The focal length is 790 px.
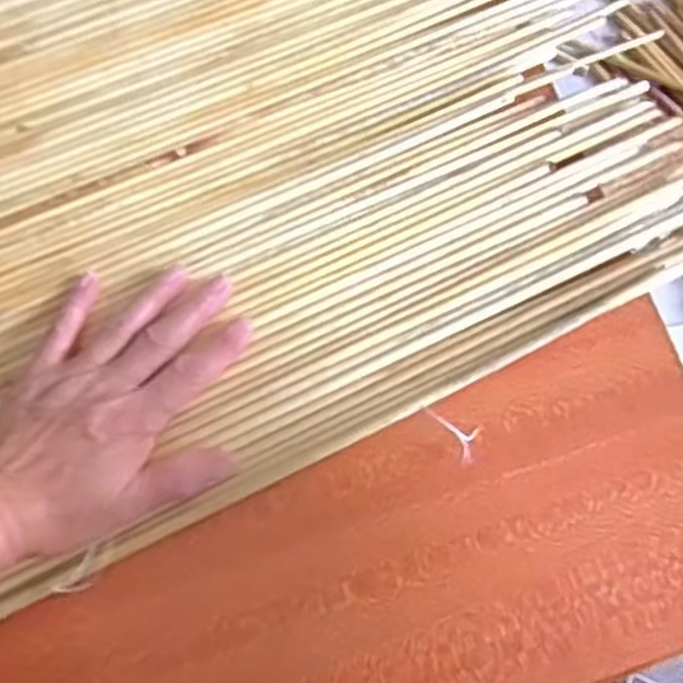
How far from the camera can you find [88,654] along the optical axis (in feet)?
1.46

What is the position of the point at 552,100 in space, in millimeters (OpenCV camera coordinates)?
(145, -166, 525)

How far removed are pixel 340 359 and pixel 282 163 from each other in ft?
0.46

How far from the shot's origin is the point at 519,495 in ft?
1.48

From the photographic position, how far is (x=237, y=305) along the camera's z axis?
0.49 meters

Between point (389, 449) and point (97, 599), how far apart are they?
17.6cm

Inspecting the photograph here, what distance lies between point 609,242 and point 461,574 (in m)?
0.22

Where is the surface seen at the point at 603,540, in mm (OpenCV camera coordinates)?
(147, 112, 440)

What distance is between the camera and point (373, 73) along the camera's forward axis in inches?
21.17

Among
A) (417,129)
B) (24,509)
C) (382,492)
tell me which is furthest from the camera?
(417,129)

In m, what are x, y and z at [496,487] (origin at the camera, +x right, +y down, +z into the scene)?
(0.089, 0.083, 0.453)

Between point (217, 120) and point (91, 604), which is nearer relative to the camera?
point (91, 604)

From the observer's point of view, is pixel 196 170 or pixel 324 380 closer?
pixel 324 380

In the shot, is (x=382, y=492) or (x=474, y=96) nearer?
(x=382, y=492)

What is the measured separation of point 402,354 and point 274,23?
0.26 metres

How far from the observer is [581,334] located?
0.47m

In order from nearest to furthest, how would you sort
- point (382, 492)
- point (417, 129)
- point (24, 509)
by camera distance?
point (24, 509) → point (382, 492) → point (417, 129)

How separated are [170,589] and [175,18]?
385mm

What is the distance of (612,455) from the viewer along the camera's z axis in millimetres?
452

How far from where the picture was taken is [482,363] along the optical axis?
46.4 centimetres

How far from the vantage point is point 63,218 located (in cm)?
51.9

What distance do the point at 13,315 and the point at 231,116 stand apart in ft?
0.61

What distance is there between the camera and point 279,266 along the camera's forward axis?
50.3cm
